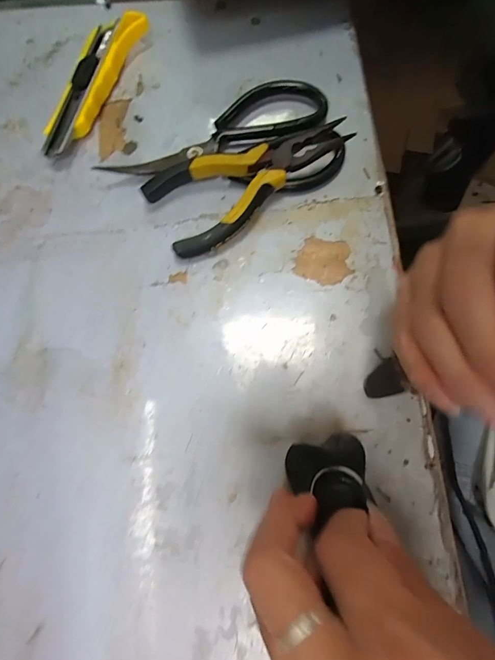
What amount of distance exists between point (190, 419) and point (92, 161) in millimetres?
224

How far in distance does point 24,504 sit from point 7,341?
109 mm

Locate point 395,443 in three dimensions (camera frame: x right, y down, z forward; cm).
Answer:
(9.5, 7.2, 22.4)

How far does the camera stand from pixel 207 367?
0.790ft

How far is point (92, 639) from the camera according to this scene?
0.664ft

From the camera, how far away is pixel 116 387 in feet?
0.784

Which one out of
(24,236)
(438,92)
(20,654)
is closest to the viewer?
(20,654)

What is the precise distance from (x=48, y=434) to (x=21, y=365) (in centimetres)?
5.3

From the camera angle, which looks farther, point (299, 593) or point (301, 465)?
point (301, 465)

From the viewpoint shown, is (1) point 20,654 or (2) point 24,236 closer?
(1) point 20,654

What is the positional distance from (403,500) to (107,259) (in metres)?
0.260

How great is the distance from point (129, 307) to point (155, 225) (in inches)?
2.68

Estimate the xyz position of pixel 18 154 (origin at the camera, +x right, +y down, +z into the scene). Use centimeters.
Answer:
(-19.0, -14.6, 28.9)

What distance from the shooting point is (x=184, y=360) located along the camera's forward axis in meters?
0.241

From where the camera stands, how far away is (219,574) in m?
0.208

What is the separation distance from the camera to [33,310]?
0.831 ft

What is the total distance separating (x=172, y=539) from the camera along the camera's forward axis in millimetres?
215

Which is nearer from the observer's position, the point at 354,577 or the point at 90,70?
the point at 354,577

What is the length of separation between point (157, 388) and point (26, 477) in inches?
3.85

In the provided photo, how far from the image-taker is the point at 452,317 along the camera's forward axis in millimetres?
150

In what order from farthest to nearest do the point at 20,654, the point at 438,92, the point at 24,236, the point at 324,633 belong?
the point at 438,92, the point at 24,236, the point at 20,654, the point at 324,633

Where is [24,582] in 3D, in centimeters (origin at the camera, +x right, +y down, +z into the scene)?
(-13.2, 15.0, 20.9)

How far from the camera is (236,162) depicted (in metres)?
0.253
